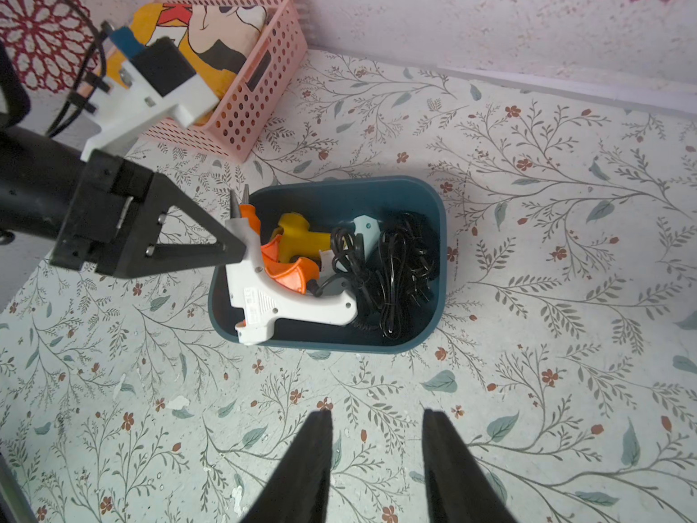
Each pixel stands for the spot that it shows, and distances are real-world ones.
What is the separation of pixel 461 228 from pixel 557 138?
0.154 m

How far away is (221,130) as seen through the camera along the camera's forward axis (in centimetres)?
44.0

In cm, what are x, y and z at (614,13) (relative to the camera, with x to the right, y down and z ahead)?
(28.3, -24.5, 29.1)

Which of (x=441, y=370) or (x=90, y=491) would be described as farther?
(x=90, y=491)

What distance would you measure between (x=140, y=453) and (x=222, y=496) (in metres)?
0.123

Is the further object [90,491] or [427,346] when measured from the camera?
[90,491]

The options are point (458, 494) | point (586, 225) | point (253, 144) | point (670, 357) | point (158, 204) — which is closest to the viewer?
point (458, 494)

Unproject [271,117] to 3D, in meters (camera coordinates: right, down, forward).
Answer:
(-0.124, -0.221, 0.510)

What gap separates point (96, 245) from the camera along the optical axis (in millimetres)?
203

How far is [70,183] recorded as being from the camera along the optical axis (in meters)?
0.192

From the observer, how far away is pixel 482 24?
0.376 metres

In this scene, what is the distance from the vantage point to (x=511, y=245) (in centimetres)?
31.1

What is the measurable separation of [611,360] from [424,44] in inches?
17.63

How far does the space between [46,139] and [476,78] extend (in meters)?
0.443

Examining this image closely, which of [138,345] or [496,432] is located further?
[138,345]

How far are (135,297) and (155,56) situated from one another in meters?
0.359

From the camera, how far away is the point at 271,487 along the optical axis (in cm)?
6.8

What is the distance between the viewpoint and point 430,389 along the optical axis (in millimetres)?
293

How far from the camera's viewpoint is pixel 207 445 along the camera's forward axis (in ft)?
1.158

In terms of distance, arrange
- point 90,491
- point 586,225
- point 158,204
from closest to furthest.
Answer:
1. point 158,204
2. point 586,225
3. point 90,491

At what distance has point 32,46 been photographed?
52.0cm

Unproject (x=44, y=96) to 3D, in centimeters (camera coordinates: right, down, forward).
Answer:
(-50.3, -25.7, 55.1)

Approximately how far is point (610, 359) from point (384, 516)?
0.241 metres
